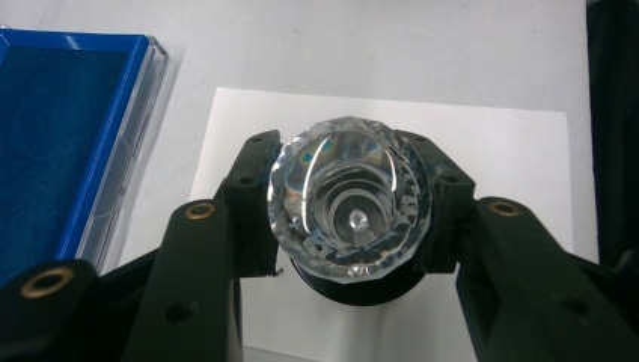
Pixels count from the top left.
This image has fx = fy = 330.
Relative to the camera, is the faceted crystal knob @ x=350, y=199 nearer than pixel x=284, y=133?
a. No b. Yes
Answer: b.
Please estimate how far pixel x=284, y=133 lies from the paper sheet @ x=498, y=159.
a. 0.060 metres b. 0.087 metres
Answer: b.
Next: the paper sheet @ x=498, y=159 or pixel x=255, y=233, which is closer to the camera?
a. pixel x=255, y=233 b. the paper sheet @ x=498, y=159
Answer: a.
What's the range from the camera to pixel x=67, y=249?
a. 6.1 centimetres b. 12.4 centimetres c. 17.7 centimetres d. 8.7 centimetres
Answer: b.
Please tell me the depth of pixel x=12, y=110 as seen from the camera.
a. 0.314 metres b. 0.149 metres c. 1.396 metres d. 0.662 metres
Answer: b.
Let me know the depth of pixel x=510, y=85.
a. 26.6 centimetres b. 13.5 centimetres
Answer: b.
